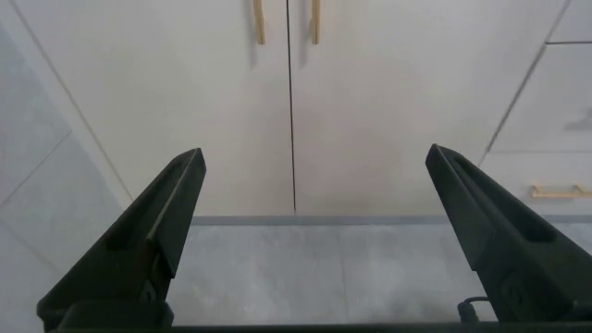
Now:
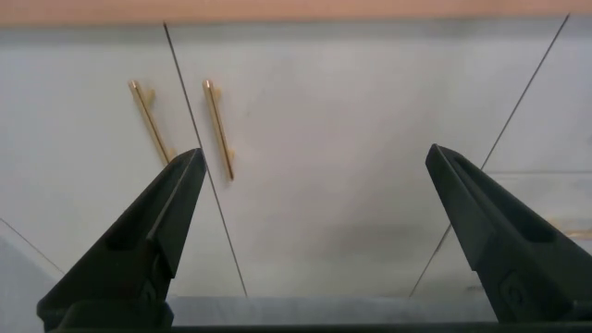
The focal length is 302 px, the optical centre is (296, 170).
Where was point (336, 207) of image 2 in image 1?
[402, 84]
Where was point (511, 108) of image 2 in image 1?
out of view
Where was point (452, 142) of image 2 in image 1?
[519, 0]
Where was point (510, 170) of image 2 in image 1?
[565, 38]
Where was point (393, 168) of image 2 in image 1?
[461, 33]
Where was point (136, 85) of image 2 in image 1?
out of view
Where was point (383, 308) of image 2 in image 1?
[418, 232]
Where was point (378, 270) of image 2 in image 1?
[425, 173]
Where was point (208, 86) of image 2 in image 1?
out of view
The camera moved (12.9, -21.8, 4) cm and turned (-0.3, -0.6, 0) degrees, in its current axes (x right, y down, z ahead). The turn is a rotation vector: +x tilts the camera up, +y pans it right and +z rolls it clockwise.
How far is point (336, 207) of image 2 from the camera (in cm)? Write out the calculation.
Same point in image 1: (402, 84)
Lens distortion: small
Corrected for the turn = (402, 84) rotated by (0.3, 0.6, 0) degrees = (406, 82)
Shift in y = 82 − 207 = -125 px
Pixels from centre = 82 − 170 = -88 px
Depth = (focal length × move down − pixels from centre × move ahead) / shift = (302 × (-21.8) − (-88) × 4) / (-125) = (-6583.6 − (-352)) / (-125) = -6231.6 / (-125) = 49.9 cm
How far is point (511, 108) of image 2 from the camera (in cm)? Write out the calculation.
Same point in image 1: out of view, so can't triangulate
Estimated depth ≈ 35.7 cm
